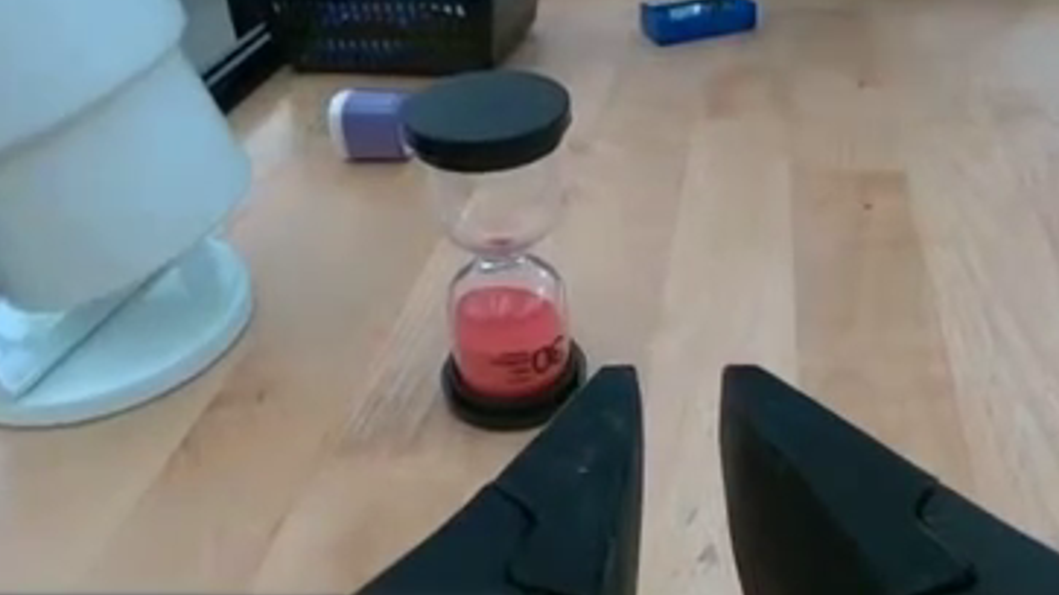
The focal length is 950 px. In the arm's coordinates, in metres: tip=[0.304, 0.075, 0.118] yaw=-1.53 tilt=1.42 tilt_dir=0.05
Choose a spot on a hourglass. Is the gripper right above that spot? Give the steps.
Hourglass: at (482, 123)
Going straight down, the gripper lands: below the image
Error right in the image ≈ -0.037 m
Error up in the image ≈ 0.136 m
Image right, in the arm's axes = (cos(yaw), sin(yaw)) = (cos(-1.53), sin(-1.53)) = (0.041, -0.999)
Image up, in the arm's axes = (-sin(yaw), cos(yaw)) = (0.999, 0.041)
Move = error right × image right + error up × image up = -0.037 × (0.041, -0.999) + 0.136 × (0.999, 0.041) = (0.134, 0.043) m
Goal = tip + move = (0.304, 0.075) + (0.134, 0.043) = (0.438, 0.118) m
Distance to move = √(0.134² + 0.043²) = 0.141 m
Lined up (within 0.02 m)? 0.141 ≥ 0.02, so no
